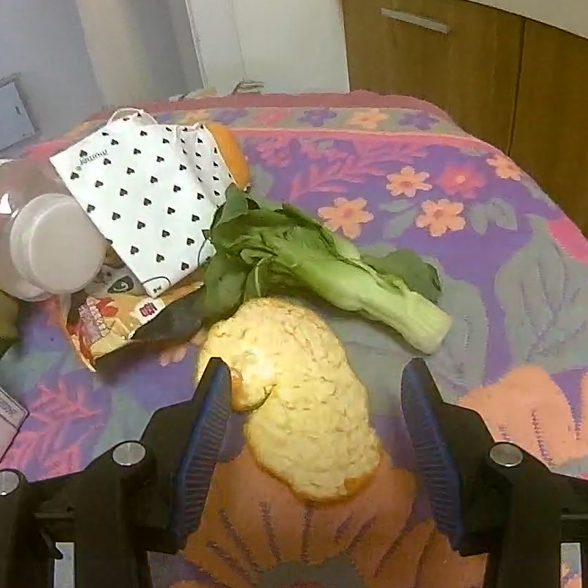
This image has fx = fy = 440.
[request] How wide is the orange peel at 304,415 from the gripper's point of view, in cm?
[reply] 4.3 centimetres
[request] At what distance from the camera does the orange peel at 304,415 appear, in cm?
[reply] 13.4 centimetres
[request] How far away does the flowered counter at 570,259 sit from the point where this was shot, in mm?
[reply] 180 millimetres
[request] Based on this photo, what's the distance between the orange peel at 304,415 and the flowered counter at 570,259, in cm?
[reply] 14.0 centimetres
